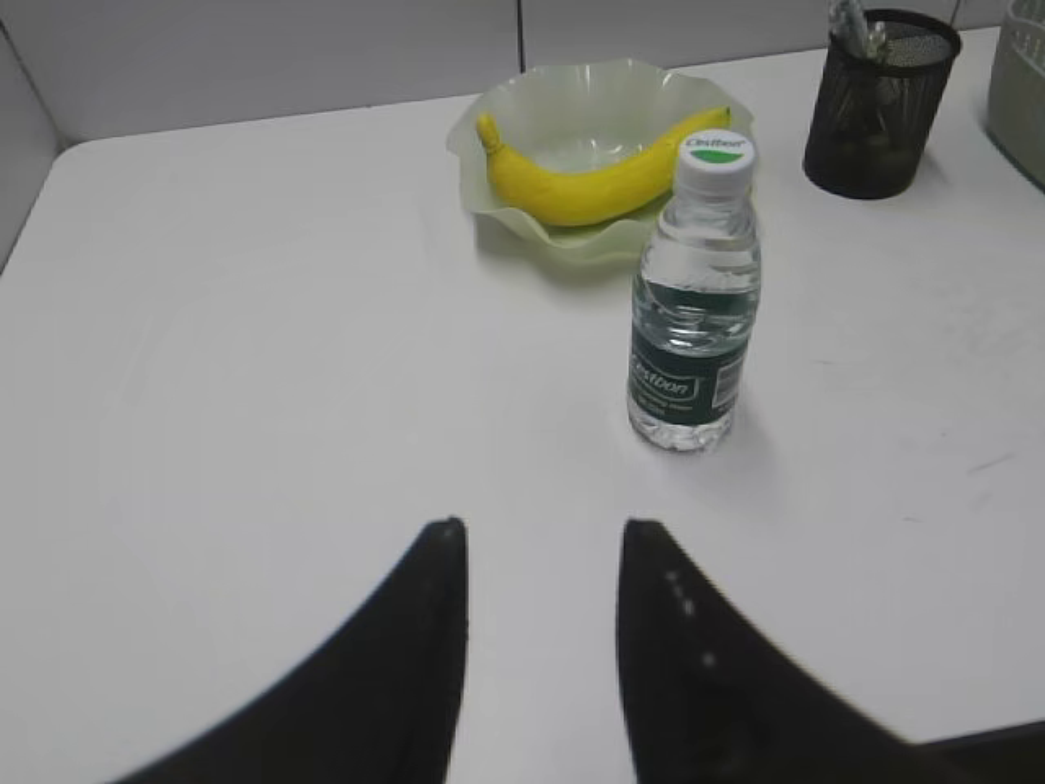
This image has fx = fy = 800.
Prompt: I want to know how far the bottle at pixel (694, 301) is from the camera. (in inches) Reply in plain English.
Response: From the lens, the bottle at pixel (694, 301) is about 14.1 in away.

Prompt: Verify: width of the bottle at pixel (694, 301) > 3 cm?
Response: yes

